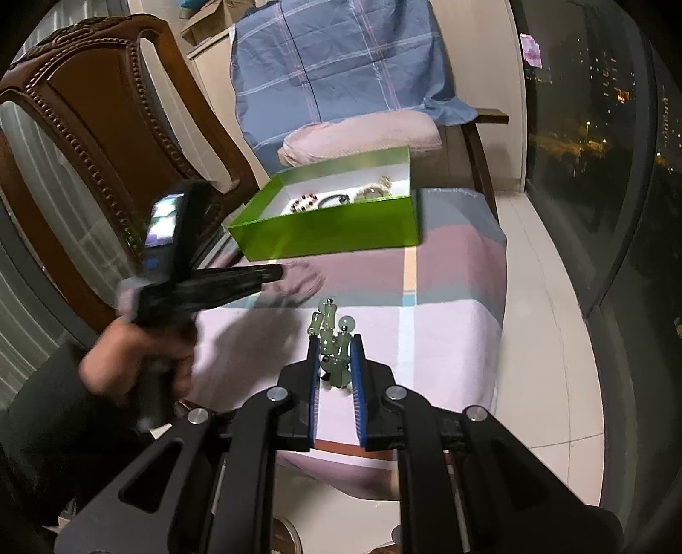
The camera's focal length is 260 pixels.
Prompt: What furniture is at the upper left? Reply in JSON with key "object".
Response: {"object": "carved wooden chair"}

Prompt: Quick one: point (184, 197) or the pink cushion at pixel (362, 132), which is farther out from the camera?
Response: the pink cushion at pixel (362, 132)

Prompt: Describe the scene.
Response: A black two-jaw gripper holds a strand of green beads above a surface covered with a striped cloth, where an open box with bracelets in it also sits. On the left, a person's hand holds another black handheld device beside a carved wooden chair. Dark windows on the right show city lights at night.

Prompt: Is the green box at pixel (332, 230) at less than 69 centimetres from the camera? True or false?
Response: true

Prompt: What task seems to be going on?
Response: The gripper seems to be moving a beaded bracelet to or from the open box.

